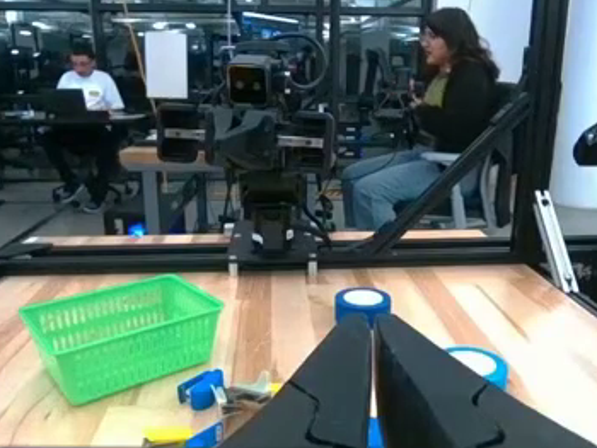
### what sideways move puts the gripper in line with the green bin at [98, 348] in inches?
7.4 inches left

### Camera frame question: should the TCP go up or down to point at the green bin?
Down

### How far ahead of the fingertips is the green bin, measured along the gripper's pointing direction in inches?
11.0 inches

